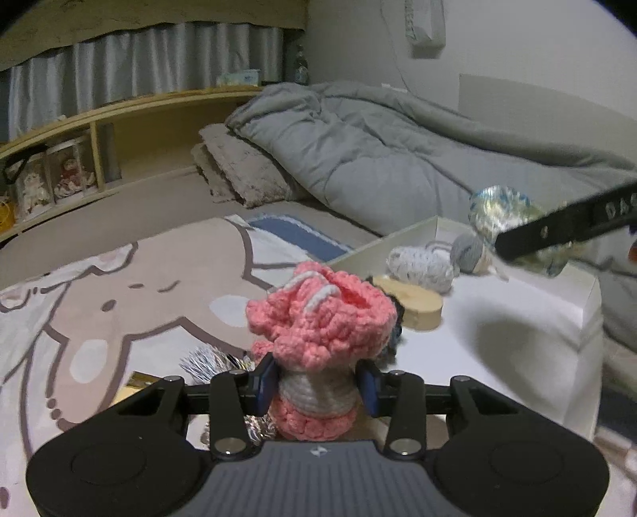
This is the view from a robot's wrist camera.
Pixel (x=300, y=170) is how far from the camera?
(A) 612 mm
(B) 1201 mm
(A)
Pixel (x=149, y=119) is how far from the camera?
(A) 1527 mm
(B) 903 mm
(B)
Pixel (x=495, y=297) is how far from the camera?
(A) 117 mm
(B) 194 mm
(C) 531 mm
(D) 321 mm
(D)
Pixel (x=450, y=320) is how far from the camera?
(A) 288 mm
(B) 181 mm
(A)
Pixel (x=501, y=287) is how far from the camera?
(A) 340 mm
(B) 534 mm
(A)
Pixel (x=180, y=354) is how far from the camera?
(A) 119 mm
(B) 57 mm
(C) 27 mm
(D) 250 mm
(D)
